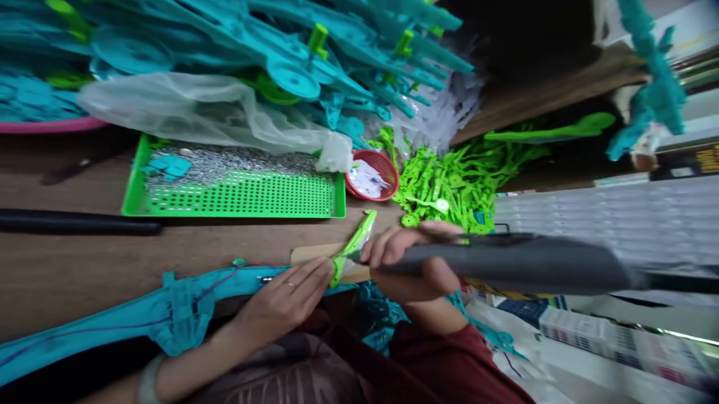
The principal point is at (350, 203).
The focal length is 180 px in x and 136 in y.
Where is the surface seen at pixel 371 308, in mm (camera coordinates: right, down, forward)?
(63, 423, 536)

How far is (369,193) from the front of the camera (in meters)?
0.367

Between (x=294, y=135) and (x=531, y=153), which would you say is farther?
(x=531, y=153)

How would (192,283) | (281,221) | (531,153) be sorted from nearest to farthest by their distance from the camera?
(192,283) < (281,221) < (531,153)

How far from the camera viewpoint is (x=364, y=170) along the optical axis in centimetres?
37.7

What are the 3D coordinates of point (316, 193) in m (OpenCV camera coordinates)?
(-0.061, -0.024, 0.310)

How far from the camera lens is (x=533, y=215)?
23.55 inches

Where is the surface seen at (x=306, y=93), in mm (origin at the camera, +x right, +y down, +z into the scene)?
(-40, -131, 157)

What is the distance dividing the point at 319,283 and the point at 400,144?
1.510 ft

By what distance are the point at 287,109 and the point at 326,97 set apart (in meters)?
0.071

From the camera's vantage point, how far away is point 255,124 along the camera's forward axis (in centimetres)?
20.0

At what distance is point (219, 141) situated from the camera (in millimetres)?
213

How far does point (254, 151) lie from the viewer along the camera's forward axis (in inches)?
9.79

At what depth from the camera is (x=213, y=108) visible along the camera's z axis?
8.22 inches

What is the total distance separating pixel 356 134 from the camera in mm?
338

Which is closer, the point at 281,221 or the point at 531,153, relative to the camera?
the point at 281,221

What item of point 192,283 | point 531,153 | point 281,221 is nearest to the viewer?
point 192,283

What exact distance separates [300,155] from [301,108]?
9.0cm

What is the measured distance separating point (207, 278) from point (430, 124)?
2.058 feet

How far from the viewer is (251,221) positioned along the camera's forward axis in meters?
0.251

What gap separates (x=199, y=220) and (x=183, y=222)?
1.6 centimetres

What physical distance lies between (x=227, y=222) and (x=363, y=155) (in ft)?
0.902
